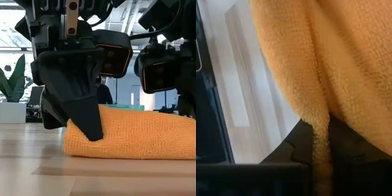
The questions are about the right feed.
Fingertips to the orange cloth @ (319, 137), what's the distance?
About 2.0 cm.
